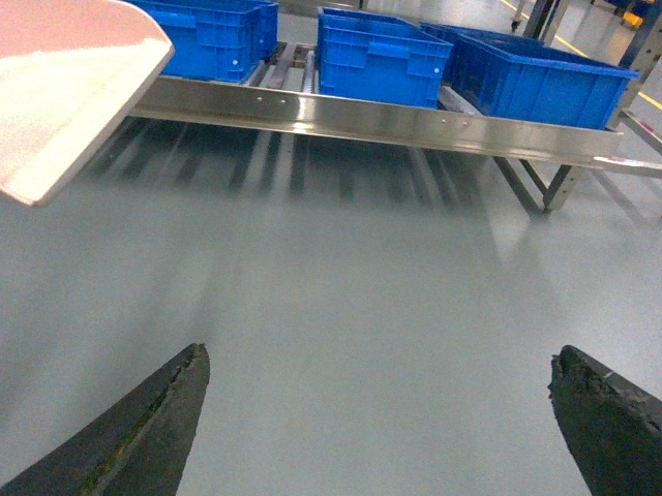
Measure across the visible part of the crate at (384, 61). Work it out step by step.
Real size ≈ 30.7 cm
Endpoints: (322, 53), (443, 70)
Size in pixels = √((443 − 322)² + (70 − 53)²) = 122 px
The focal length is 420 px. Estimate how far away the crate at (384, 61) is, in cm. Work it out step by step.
Depth = focal length × real size ÷ size in pixels = 420 × 30.7 ÷ 122 = 105.7 cm
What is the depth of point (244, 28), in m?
1.048
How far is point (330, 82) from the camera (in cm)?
106.9
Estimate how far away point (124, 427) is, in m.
0.071
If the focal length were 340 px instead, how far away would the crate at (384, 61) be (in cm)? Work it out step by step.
Depth = focal length × real size ÷ size in pixels = 340 × 30.7 ÷ 122 = 85.6 cm
